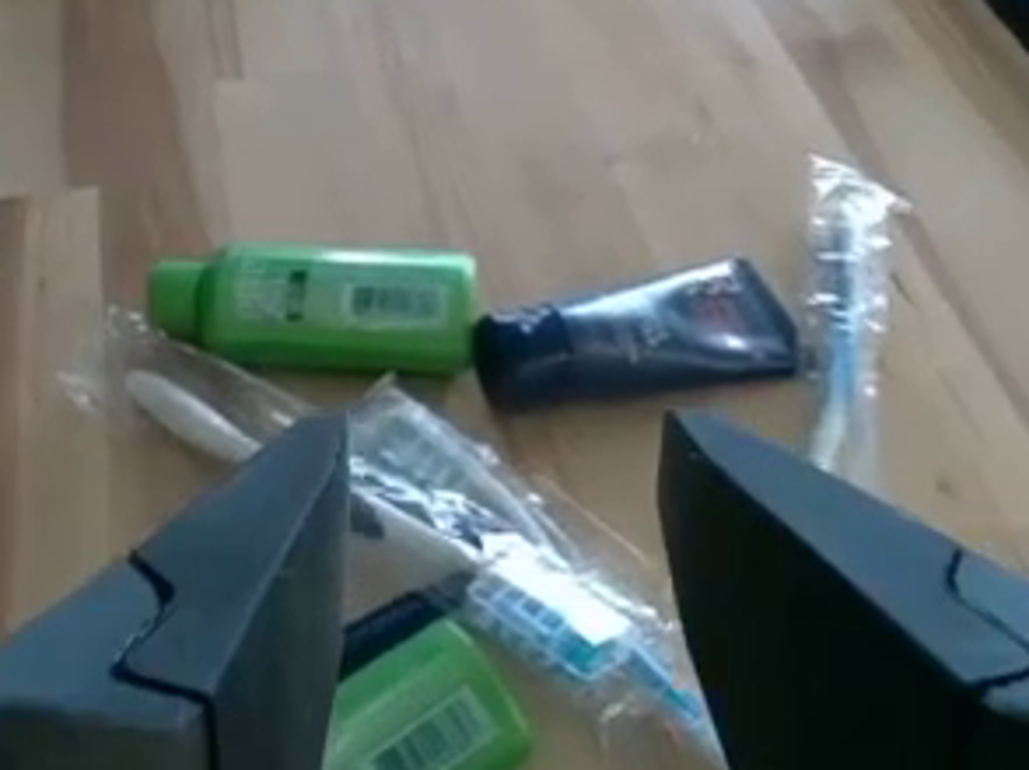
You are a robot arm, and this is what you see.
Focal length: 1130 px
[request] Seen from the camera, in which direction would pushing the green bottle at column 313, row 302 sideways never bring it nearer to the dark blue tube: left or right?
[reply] left
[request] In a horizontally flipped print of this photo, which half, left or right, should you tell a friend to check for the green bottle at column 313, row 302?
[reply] right
